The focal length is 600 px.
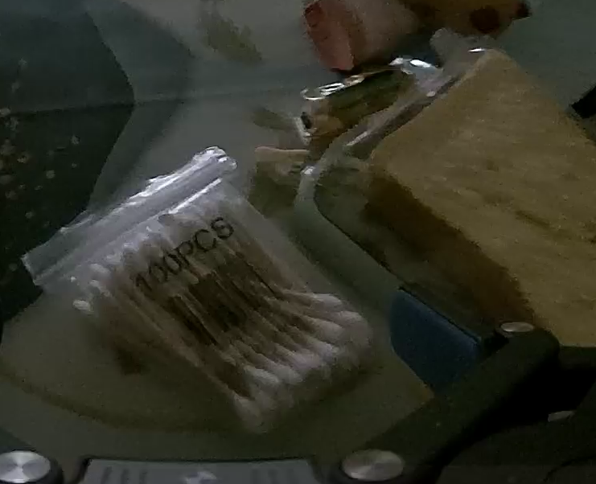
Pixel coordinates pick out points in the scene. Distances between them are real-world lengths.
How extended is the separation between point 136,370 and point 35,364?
33 millimetres

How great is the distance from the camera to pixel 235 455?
0.183 meters

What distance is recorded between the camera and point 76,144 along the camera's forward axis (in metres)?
0.216

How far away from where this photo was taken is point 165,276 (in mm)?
182

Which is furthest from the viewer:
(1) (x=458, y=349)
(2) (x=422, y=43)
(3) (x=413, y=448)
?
(2) (x=422, y=43)

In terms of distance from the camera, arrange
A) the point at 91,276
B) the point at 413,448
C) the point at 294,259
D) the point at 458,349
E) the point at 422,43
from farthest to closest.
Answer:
the point at 422,43 > the point at 294,259 > the point at 91,276 > the point at 458,349 > the point at 413,448

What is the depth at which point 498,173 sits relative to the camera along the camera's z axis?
194mm

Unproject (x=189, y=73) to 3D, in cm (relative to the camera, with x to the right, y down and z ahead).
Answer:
(-4.4, -6.9, 23.9)

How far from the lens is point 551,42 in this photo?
285mm

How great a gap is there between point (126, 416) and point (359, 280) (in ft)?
0.292

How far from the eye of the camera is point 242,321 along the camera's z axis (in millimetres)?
179

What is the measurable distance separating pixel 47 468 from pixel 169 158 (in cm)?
17.0

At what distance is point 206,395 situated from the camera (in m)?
0.189

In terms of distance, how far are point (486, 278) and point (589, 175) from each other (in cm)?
5.7

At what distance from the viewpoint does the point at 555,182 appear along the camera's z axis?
196 mm

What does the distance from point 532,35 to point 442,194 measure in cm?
15.2

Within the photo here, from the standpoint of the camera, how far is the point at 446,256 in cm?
19.4

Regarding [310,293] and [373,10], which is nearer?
[310,293]

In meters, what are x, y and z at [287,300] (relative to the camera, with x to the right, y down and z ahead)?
(-0.003, 0.018, 0.185)

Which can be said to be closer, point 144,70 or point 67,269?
point 67,269

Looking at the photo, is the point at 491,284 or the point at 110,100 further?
the point at 110,100

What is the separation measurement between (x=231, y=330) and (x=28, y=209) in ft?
0.292

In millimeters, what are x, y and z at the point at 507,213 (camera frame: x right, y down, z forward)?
(68, -7, 188)
